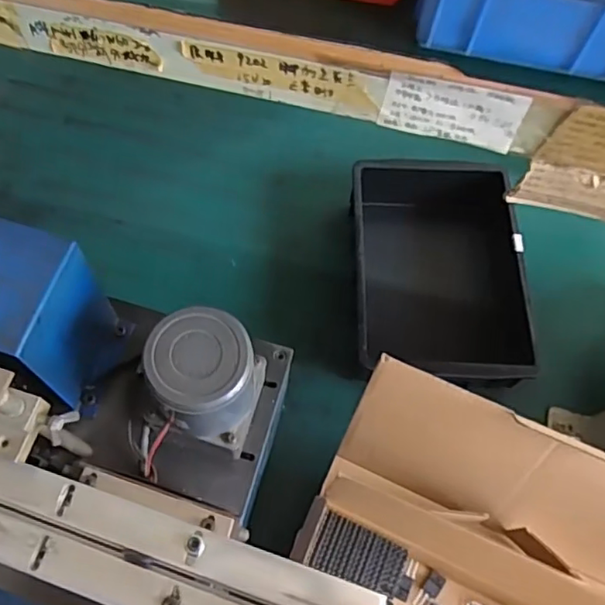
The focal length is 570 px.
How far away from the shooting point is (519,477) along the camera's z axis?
55.1 cm

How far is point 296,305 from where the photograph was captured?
0.752 m

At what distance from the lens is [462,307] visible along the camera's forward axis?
28.49 inches

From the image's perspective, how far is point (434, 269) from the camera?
0.744 metres

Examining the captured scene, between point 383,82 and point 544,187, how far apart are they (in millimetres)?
135

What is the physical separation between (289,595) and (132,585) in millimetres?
92

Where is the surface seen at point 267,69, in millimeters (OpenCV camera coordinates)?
(-24, -153, 374)

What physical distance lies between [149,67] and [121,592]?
1.130ft

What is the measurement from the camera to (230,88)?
1.292 ft

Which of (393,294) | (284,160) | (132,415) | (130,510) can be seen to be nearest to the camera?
(130,510)

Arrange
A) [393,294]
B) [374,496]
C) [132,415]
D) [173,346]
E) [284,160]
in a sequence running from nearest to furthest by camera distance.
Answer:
[173,346]
[132,415]
[374,496]
[393,294]
[284,160]

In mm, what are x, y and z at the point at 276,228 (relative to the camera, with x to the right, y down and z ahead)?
(-41, -106, 821)

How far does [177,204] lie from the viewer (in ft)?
2.767

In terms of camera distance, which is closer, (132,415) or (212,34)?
(212,34)

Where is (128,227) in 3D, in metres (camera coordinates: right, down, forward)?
(-0.252, -0.109, 0.804)

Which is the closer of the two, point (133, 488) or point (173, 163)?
point (133, 488)

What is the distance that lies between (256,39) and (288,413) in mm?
444

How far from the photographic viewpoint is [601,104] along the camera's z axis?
335 mm

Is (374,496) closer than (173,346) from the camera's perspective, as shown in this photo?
No

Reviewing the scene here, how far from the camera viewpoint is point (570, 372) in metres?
0.761

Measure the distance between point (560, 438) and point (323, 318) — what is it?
318 mm

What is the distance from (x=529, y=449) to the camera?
1.730 ft

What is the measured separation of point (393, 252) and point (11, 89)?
694 millimetres
